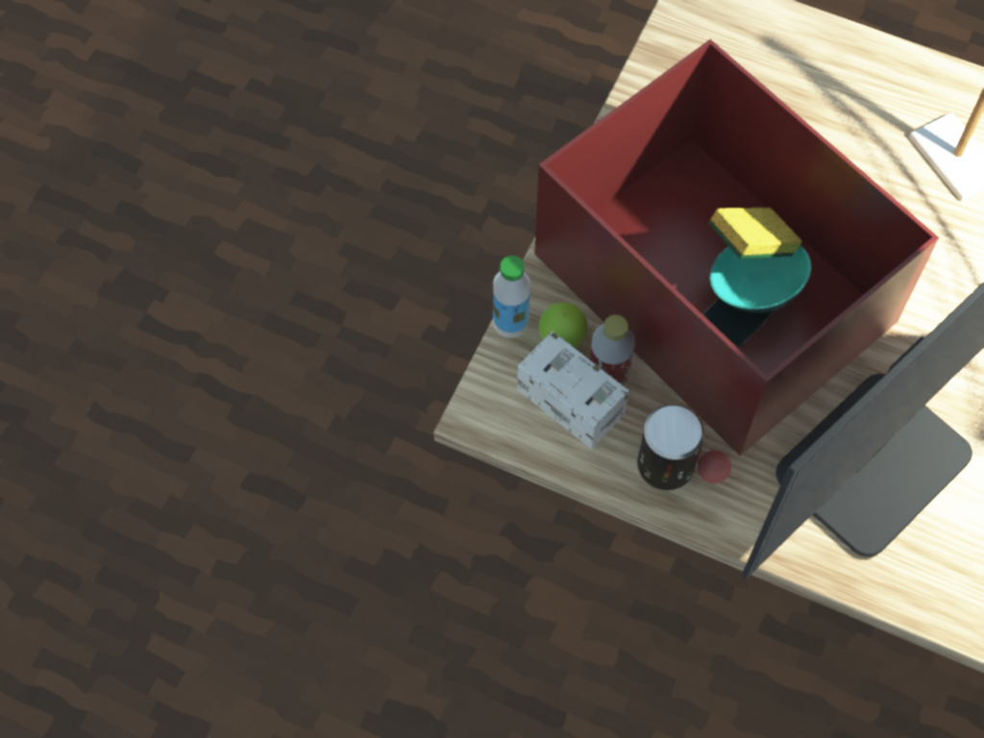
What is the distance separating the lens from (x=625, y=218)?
2.198 meters

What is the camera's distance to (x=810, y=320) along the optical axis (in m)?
2.128

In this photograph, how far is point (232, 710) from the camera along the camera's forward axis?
9.117 feet

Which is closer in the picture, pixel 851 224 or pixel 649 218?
pixel 851 224

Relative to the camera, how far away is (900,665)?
2.816 meters

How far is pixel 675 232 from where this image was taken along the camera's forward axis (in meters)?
2.189

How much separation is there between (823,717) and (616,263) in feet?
3.838

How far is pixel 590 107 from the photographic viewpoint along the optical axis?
10.993 ft

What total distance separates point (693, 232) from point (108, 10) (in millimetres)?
1798

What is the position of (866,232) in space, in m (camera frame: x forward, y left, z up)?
(2.044, -0.484, 0.177)

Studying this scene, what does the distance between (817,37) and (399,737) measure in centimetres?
136.8

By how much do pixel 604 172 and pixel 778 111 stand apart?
245 millimetres

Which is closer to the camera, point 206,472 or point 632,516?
point 632,516

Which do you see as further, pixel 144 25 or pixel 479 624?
pixel 144 25

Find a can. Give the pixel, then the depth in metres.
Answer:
(670, 447), 1.928 metres

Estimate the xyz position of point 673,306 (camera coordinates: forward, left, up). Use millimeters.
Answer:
(1921, -220, 76)

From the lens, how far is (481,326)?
3118mm

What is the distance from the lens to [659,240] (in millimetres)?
2182
